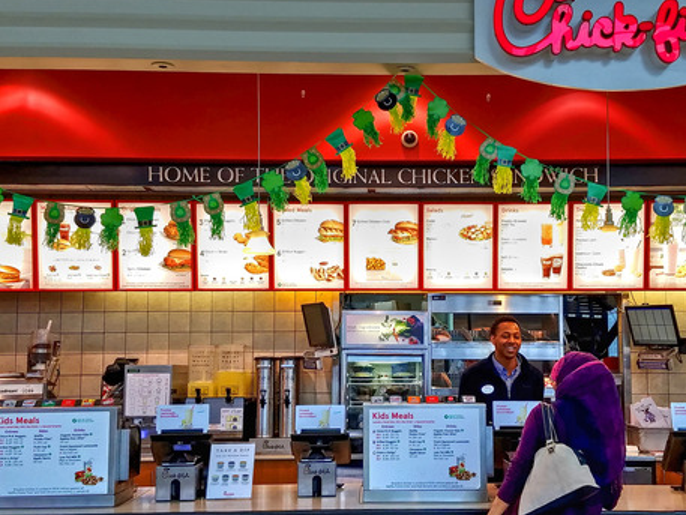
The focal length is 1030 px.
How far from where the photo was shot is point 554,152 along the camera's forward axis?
675 centimetres

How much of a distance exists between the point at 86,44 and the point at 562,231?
3850 mm

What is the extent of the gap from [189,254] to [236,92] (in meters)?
1.21

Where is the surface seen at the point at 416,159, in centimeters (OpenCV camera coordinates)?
(49, -65, 688)

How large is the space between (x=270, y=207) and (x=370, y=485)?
3.11 m

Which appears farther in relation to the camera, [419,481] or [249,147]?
[249,147]

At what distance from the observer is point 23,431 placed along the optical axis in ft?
14.7

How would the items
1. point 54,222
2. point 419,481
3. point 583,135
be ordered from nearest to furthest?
point 419,481 < point 54,222 < point 583,135

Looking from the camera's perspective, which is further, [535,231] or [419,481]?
[535,231]

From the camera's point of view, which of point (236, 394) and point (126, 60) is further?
point (236, 394)

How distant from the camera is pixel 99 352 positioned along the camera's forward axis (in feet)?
25.8

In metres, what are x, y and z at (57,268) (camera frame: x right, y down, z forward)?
(-1.99, 0.07, 7.35)

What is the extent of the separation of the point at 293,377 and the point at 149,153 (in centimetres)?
189

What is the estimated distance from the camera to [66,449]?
4442 millimetres

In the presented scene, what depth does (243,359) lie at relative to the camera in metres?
7.73

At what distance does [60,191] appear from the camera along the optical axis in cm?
755

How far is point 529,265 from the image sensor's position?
7158mm

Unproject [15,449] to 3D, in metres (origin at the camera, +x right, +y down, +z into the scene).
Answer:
(-1.38, 0.81, 4.46)

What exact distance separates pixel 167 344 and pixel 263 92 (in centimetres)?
217

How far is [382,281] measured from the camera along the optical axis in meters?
7.17

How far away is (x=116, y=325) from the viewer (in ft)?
25.8

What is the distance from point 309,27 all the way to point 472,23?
0.70 meters

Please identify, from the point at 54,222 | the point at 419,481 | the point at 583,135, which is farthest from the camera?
the point at 583,135
